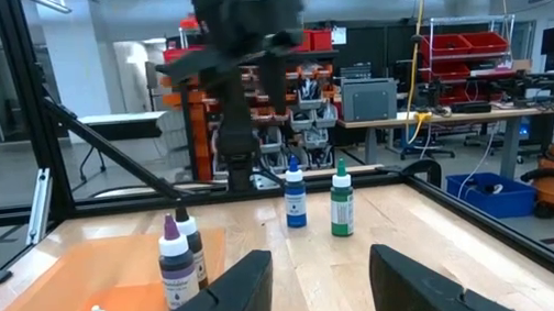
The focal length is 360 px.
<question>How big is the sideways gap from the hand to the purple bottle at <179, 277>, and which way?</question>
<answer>Just about 12.3 centimetres to the left.</answer>
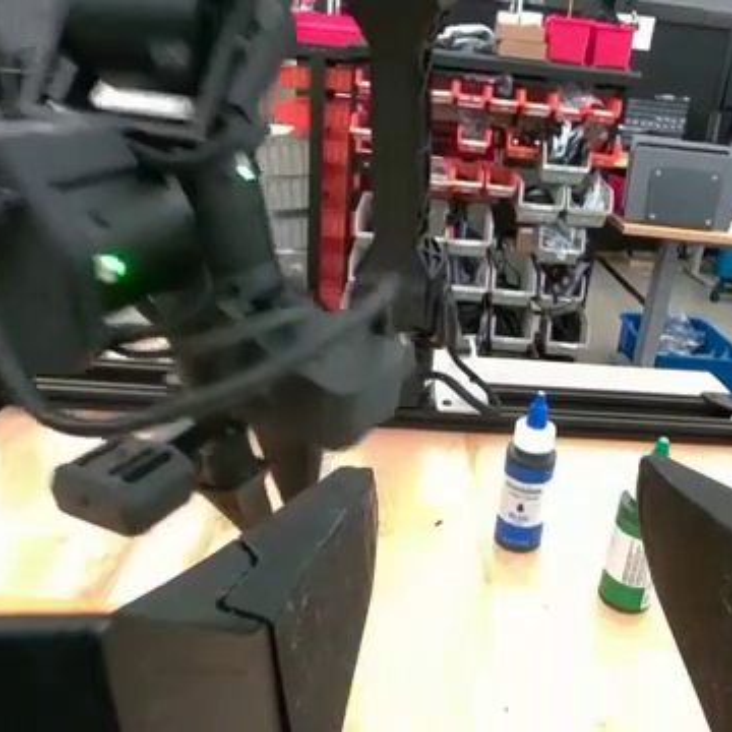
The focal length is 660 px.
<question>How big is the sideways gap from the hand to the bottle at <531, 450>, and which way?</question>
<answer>Just about 4.3 centimetres to the right.</answer>
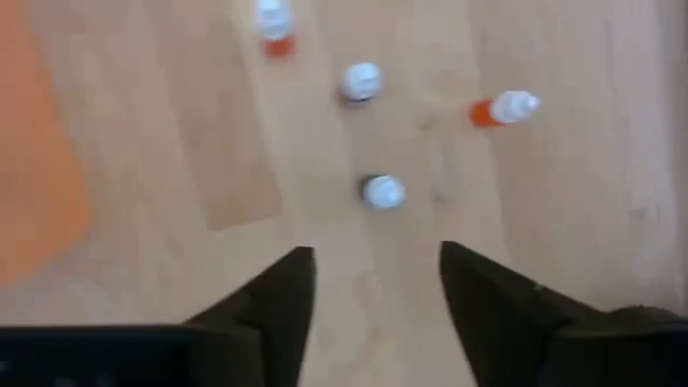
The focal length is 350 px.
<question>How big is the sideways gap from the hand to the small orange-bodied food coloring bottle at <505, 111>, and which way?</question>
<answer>Just about 7.6 centimetres to the right.</answer>
